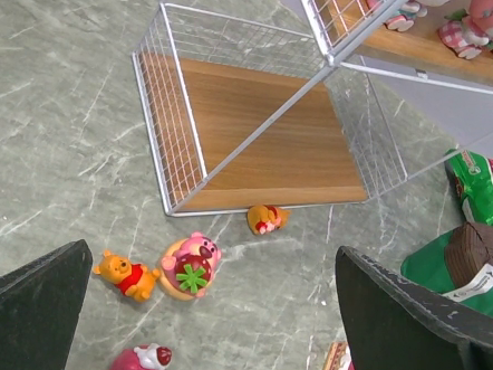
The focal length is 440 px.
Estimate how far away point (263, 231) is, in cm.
46.5
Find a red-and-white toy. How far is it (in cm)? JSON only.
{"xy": [339, 369], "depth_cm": 44.1}
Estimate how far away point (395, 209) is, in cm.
63.8
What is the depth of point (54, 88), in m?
0.425
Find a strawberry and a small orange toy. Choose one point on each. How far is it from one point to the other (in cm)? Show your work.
Strawberry: pixel (191, 264), depth ≈ 37.3 cm
Small orange toy: pixel (264, 219), depth ≈ 46.7 cm
Offset in the image plane ≈ 7.8 cm
Depth offset = 46.7 - 37.3 = 9.4 cm
Total distance = sqrt(offset in the image plane^2 + depth offset^2) = sqrt(7.8^2 + 9.4^2) = 12.2 cm
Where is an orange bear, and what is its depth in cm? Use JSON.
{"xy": [128, 274], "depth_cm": 36.9}
